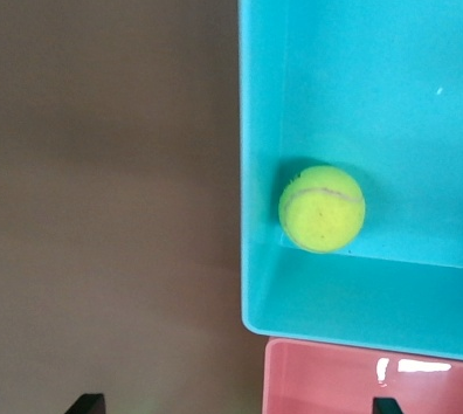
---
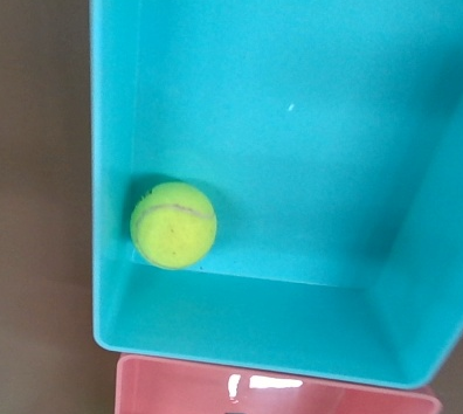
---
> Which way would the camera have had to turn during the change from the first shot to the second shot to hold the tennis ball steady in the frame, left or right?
left
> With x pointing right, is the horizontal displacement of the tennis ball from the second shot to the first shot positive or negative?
positive
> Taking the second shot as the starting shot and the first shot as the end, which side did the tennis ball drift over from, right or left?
left
